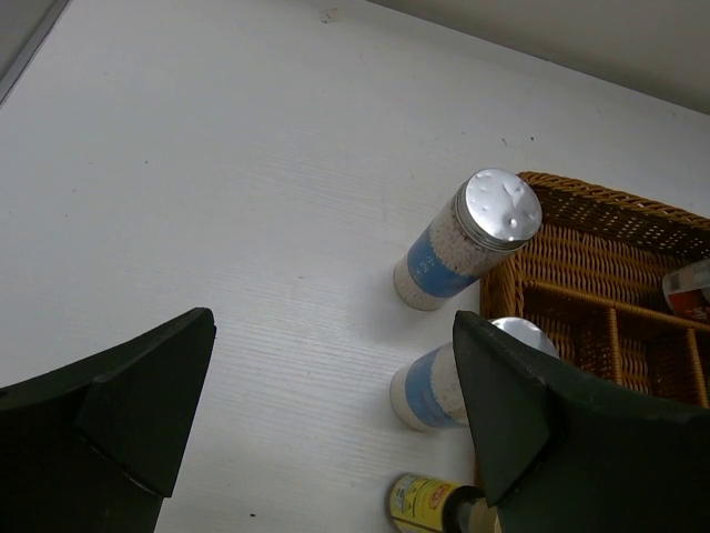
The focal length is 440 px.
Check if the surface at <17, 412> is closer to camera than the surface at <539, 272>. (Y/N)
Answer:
Y
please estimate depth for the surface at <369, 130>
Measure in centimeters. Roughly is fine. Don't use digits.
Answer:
forty-eight centimetres
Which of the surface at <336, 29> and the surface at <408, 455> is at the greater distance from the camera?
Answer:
the surface at <336, 29>
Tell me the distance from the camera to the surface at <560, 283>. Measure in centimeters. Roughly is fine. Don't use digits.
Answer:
forty-five centimetres
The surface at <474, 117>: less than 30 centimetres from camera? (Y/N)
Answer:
N
